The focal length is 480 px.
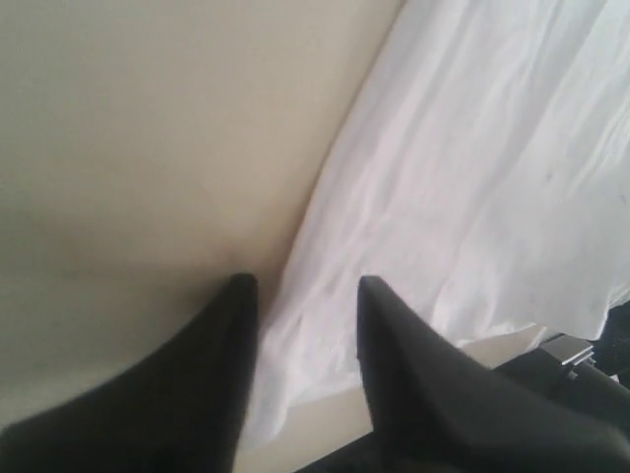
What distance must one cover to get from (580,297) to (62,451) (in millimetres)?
334

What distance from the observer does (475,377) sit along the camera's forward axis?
0.075 meters

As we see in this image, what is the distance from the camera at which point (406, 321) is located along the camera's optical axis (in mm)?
99

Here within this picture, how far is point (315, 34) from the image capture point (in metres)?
0.104

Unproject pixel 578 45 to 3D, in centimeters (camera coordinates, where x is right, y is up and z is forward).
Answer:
(10.2, 6.5, 18.9)

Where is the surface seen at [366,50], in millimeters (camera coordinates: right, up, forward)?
(13, 39, 116)

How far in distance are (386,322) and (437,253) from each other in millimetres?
91

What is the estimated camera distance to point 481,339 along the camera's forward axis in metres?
0.292

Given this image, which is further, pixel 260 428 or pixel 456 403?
pixel 260 428

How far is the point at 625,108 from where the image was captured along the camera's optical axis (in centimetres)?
26.3

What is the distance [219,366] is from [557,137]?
0.185 metres

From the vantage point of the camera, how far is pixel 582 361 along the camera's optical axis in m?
0.474

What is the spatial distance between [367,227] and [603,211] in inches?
9.88

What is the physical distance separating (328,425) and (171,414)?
0.143 meters

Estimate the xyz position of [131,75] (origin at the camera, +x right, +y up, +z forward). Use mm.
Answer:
(-31, 23, 82)

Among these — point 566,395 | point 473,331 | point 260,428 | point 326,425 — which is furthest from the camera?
point 566,395

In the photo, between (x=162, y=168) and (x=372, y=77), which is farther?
(x=372, y=77)

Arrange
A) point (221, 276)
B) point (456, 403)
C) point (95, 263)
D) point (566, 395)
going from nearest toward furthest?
1. point (456, 403)
2. point (95, 263)
3. point (221, 276)
4. point (566, 395)

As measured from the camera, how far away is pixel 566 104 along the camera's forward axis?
209mm

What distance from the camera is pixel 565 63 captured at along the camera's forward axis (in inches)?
7.44

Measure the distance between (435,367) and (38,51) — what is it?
0.264 ft

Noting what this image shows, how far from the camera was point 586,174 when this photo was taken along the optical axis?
27.2cm

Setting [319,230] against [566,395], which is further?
[566,395]
